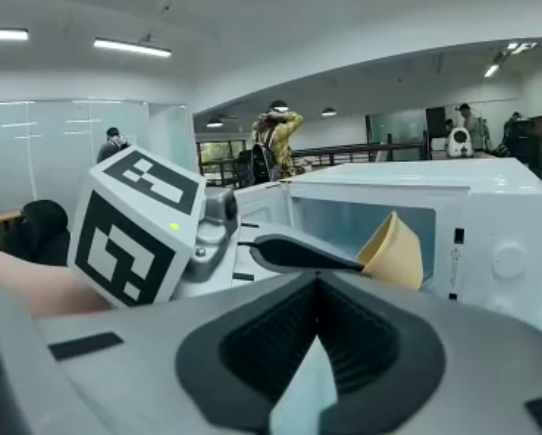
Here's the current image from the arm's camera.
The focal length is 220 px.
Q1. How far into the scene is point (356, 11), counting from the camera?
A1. Around 191.5 cm.

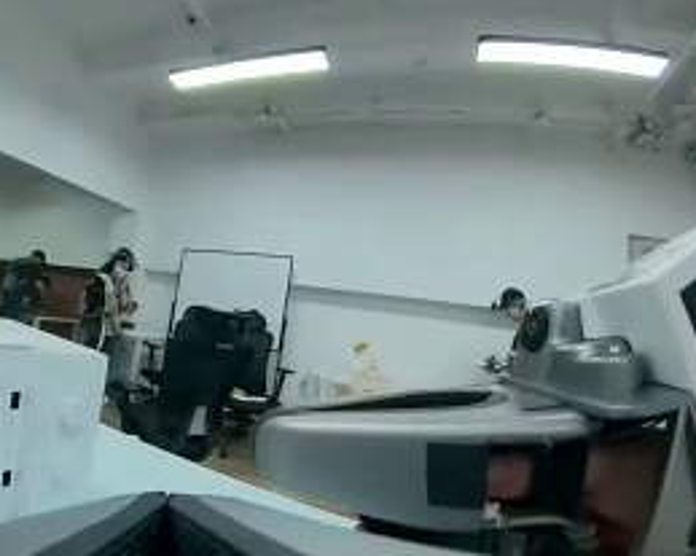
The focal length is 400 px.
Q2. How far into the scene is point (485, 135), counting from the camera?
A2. Around 389.8 cm.

